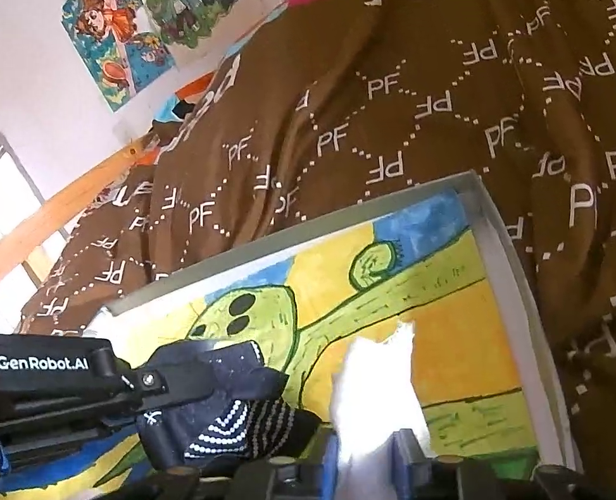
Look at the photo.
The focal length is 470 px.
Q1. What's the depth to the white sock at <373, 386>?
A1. approximately 13.6cm

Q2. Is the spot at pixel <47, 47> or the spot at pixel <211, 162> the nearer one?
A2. the spot at pixel <211, 162>

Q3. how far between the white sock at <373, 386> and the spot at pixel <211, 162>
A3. approximately 40.8cm

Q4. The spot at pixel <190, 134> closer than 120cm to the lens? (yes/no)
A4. yes

